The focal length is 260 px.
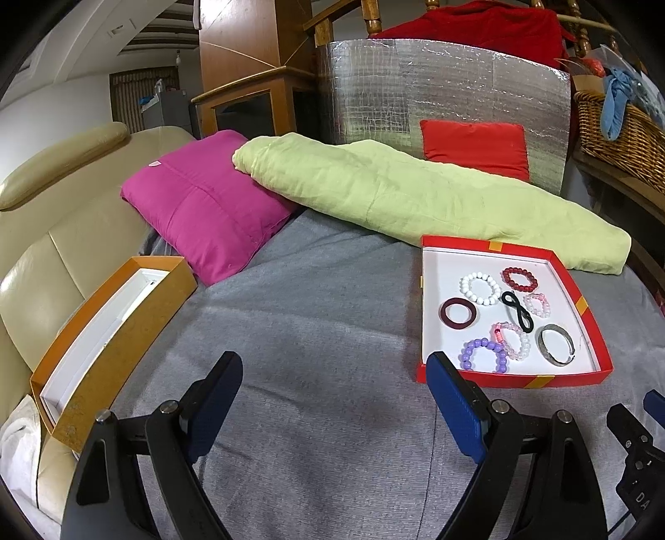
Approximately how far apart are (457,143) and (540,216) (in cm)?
49.5

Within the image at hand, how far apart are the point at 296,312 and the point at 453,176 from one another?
495 millimetres

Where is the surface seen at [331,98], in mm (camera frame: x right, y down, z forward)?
(-3, -730, 806)

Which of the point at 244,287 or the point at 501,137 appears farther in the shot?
the point at 501,137

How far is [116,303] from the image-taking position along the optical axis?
33.8cm

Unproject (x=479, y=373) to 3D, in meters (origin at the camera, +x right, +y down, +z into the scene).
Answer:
(0.135, 0.080, 0.195)

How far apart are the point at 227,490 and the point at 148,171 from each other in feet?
1.937

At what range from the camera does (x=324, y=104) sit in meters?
0.827

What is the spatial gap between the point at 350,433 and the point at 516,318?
0.814 ft

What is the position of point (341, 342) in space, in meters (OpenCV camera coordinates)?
(0.010, 0.064, 0.281)

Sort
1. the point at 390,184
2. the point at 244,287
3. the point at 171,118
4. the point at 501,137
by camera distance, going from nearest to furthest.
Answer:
the point at 244,287, the point at 390,184, the point at 501,137, the point at 171,118

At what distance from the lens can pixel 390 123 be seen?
819mm

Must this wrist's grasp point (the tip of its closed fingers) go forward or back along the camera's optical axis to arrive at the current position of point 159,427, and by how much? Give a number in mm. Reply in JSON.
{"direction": "back", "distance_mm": 75}

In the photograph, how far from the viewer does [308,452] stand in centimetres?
18.4

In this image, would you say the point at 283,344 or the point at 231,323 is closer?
the point at 283,344

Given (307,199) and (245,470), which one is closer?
(245,470)

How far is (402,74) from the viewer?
0.669 metres

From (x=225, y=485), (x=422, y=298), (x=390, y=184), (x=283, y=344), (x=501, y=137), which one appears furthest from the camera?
(x=501, y=137)

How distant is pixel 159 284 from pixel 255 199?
0.241 meters

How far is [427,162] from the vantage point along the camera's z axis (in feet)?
2.095

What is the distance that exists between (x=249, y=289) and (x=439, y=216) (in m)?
0.330

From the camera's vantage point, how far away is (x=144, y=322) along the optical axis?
11.53 inches

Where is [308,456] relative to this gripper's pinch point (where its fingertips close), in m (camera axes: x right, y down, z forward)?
(-0.020, 0.111, 0.050)

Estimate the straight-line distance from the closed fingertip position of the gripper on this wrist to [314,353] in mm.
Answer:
148

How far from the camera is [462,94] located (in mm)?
641

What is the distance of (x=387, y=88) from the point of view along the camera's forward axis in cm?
72.5

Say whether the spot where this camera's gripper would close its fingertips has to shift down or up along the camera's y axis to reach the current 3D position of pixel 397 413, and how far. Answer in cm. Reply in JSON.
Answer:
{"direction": "down", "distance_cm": 8.2}
